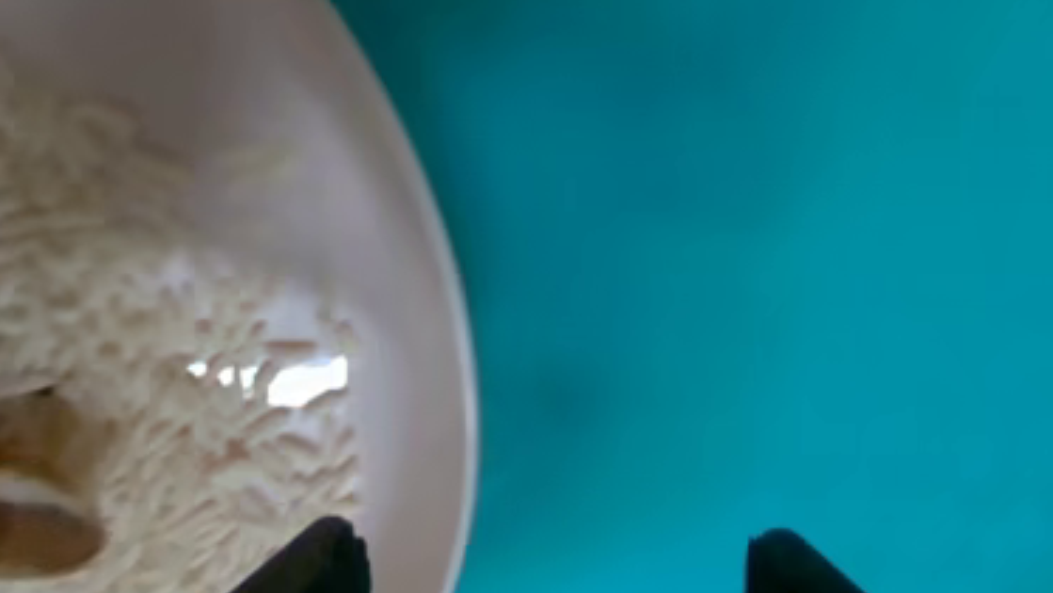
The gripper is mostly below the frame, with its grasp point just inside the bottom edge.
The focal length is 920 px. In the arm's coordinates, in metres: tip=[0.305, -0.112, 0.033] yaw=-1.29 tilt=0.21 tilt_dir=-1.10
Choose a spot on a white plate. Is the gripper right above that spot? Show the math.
White plate: at (165, 4)
Going straight down, the gripper lands at: (495, 370)
Offset right in the image ≈ -0.036 m
Offset up in the image ≈ 0.053 m
Image right, in the arm's axes = (cos(yaw), sin(yaw)) = (cos(-1.29), sin(-1.29)) = (0.277, -0.961)
Image up, in the arm's axes = (-sin(yaw), cos(yaw)) = (0.961, 0.277)
Move = offset right * image right + offset up * image up = -0.036 * (0.277, -0.961) + 0.053 * (0.961, 0.277) = (0.041, 0.049) m
Target = tip + move = (0.305, -0.112) + (0.041, 0.049) = (0.346, -0.063) m
Length of the move = sqrt(0.041^2 + 0.049^2) = 0.064 m
Lined up (within 0.02 m)? 0.064 >= 0.02, so no
